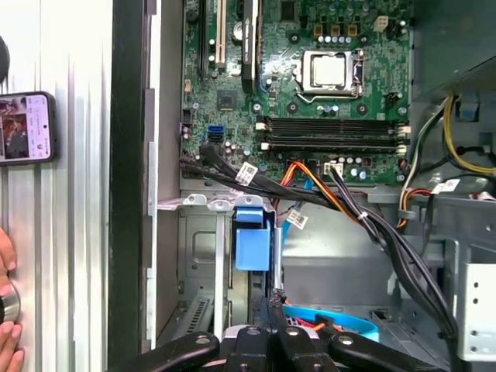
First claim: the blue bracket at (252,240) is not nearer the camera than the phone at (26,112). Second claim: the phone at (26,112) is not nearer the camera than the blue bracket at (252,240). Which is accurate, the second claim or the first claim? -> the second claim
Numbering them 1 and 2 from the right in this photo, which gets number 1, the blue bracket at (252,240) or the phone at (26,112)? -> the blue bracket
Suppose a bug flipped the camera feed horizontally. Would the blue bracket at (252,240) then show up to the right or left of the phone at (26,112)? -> left
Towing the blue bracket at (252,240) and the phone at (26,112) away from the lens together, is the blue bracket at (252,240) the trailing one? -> yes
